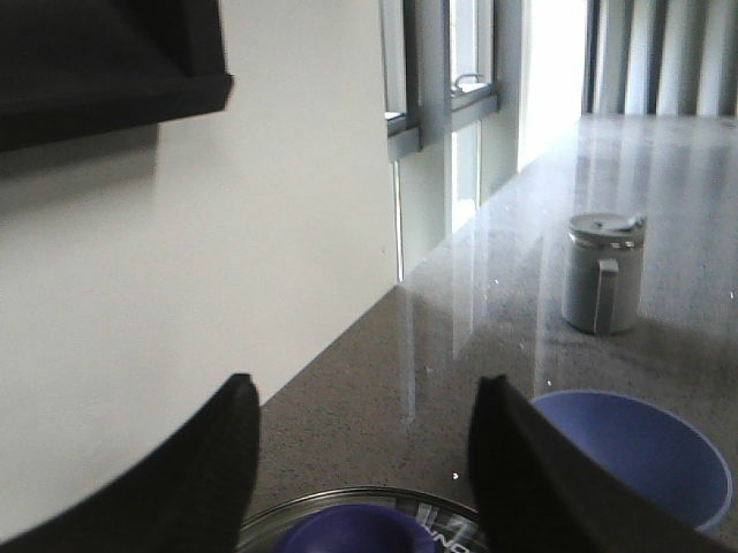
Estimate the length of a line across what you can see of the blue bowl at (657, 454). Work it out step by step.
Physical size ≈ 14.5 cm
Edge pixels: (563, 392), (730, 503)
Apparent size = √((730 − 563)² + (503 − 392)²) = 201 px
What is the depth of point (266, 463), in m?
0.49
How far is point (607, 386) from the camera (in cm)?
58.1
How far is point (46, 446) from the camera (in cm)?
36.7
